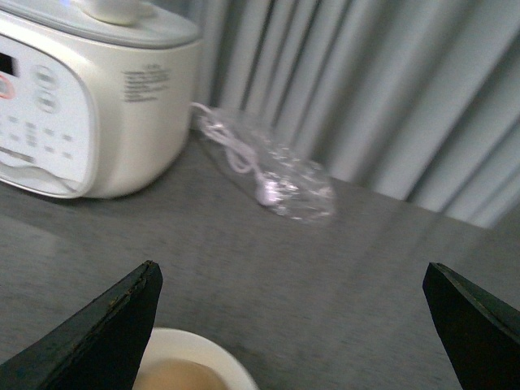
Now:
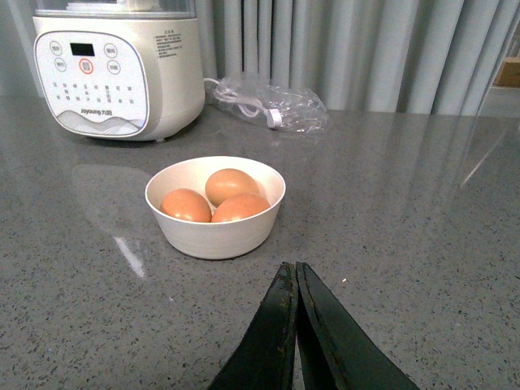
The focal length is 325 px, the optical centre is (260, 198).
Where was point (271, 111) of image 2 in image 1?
[265, 183]
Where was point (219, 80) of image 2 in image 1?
[212, 108]
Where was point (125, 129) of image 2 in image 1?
[51, 187]
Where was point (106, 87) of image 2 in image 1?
[31, 125]
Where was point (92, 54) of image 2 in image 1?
[13, 72]
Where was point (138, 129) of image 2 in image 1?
[70, 192]
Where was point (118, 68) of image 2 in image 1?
[54, 106]
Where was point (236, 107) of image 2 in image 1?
[223, 152]
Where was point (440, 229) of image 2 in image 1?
out of view
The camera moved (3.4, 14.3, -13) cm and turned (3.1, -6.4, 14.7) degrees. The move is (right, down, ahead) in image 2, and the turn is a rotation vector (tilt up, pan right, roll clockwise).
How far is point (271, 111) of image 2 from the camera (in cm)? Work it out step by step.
In image 1: (265, 183)
Lens distortion: small
With the camera's turn undone = (265, 183) rotated by (-3.1, 6.4, -14.7) degrees = (299, 195)
Shift in y = 195 - 111 = 84 px
Pixels from centre = 195 - 198 = -3 px
Depth = (focal length × move down - pixels from centre × move ahead) / shift = (325 × 14.3 - (-3) × (-13)) / 84 = (4647.5 - 39) / 84 = 4608.5 / 84 = 54.9 cm
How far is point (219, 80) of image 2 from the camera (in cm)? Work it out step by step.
In image 1: (212, 108)
Lens distortion: small
With the camera's turn undone = (212, 108) rotated by (-3.1, 6.4, -14.7) degrees = (230, 138)
Shift in y = 138 - 80 = 58 px
Pixels from centre = 138 - 198 = -60 px
Depth = (focal length × move down - pixels from centre × move ahead) / shift = (325 × 14.3 - (-60) × (-13)) / 58 = (4647.5 - 780) / 58 = 3867.5 / 58 = 66.7 cm
